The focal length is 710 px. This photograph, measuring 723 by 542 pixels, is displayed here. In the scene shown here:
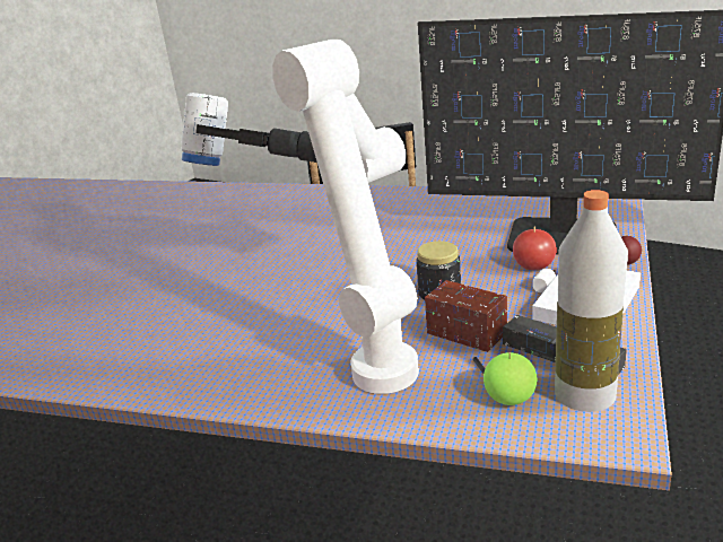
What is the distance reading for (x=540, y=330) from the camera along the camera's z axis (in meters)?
1.114

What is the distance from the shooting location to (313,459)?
232.6 cm

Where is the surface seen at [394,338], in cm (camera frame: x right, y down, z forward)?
(5.0, 10.0, 105.1)

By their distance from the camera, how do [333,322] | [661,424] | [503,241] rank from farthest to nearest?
[503,241], [333,322], [661,424]

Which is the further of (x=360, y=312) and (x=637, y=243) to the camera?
(x=637, y=243)

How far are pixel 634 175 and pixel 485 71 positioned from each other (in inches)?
14.21

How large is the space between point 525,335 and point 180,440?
1.707 metres

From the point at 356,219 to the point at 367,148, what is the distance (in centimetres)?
17.4

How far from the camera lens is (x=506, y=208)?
5.435 feet

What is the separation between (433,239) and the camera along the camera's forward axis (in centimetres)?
154.0

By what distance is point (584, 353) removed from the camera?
0.938m

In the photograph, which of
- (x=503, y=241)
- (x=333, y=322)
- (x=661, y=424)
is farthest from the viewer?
(x=503, y=241)

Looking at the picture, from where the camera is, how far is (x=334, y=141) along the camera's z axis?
0.954 meters

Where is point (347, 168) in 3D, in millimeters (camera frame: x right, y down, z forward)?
(-19, -139, 965)

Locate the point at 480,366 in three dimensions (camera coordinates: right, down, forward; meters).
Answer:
(0.186, 0.149, 1.091)

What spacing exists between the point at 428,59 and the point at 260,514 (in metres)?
1.436

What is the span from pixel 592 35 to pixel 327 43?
1.950ft

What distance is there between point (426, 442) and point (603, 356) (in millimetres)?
268

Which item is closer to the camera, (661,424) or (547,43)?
(661,424)

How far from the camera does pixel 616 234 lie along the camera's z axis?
884 millimetres

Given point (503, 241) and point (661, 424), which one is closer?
point (661, 424)

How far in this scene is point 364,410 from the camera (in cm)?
103.8

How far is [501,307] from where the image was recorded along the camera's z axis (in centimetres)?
113.9
